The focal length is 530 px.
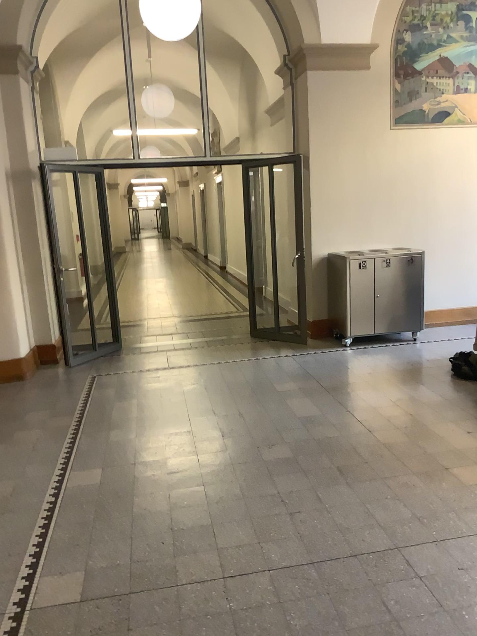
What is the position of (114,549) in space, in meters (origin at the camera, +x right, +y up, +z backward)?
(-0.58, -1.13, -2.50)

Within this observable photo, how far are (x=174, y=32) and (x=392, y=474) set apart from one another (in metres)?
3.66

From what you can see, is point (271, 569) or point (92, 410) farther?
point (92, 410)

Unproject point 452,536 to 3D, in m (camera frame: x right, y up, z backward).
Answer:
(0.99, -1.04, -2.44)

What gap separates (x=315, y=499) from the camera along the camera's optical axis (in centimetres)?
281

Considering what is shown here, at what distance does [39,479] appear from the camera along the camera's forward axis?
3.21 meters

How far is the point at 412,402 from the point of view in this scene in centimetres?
407

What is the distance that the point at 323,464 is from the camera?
319cm

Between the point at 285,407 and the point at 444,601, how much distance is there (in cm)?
216

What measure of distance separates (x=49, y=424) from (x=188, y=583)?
220 centimetres

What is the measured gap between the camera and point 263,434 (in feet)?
12.1

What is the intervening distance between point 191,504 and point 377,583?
107 centimetres

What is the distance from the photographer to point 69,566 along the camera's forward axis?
240 cm

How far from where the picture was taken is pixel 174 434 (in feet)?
12.3

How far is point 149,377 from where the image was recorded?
4.98 m

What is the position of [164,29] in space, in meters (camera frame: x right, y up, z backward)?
(-0.59, 2.25, -4.21)

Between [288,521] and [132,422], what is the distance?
68.2 inches

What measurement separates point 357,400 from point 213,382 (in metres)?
1.31

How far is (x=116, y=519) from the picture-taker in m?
2.74
